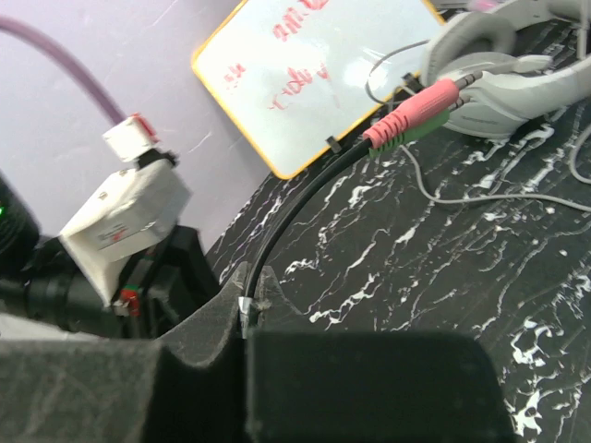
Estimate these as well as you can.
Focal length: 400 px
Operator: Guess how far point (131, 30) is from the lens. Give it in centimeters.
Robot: In camera coordinates, point (131, 30) has a depth of 64.5 cm.
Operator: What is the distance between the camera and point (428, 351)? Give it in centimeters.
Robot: Measured from the camera, point (428, 351) is 3.4 cm away.
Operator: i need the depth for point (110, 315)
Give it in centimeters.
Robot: Point (110, 315) lies at roughly 22.0 cm from the camera.
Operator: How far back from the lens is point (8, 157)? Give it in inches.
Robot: The camera sees point (8, 157) at a depth of 25.3 in.
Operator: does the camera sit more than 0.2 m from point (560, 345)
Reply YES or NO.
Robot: YES
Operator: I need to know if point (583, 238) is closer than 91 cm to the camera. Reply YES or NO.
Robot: YES
